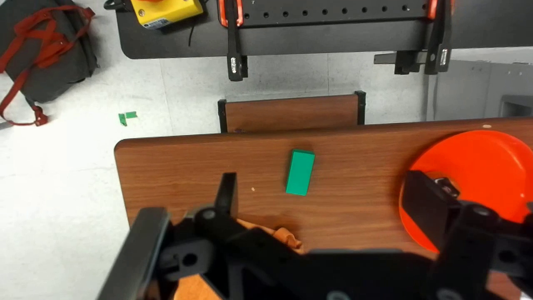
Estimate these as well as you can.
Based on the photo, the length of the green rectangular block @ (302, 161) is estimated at 6.6 centimetres.
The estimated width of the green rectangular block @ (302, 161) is 3.1 centimetres.
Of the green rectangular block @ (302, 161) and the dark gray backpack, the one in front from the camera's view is the green rectangular block.
